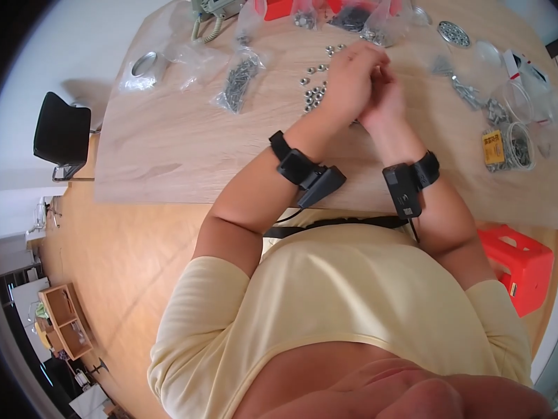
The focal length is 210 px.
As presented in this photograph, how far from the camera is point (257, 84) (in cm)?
35.6

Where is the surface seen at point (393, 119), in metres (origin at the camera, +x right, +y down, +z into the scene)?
(0.141, -0.117, 0.227)

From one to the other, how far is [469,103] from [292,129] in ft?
1.142

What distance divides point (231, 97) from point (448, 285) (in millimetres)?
446

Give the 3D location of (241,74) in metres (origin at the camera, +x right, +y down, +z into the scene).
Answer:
(-0.081, -0.264, 0.357)

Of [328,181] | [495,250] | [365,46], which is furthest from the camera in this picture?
[495,250]

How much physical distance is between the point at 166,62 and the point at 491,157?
75.9 centimetres

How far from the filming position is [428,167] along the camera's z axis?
21.8 centimetres

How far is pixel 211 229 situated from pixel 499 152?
1.543 ft

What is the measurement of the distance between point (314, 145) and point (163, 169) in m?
0.352

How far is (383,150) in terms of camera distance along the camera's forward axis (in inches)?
9.75

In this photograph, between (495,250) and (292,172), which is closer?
(292,172)

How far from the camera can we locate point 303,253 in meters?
0.225

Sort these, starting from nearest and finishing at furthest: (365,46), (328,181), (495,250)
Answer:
1. (365,46)
2. (328,181)
3. (495,250)

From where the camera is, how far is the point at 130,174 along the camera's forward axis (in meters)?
0.453

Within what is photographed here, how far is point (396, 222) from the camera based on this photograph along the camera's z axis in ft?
1.118

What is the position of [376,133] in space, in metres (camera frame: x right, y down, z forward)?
(0.125, -0.102, 0.248)

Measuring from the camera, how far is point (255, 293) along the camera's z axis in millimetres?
208

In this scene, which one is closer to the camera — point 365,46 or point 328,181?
point 365,46

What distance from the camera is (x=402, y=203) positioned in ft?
0.734

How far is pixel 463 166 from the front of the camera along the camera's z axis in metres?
0.264

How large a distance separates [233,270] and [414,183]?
23.9 cm
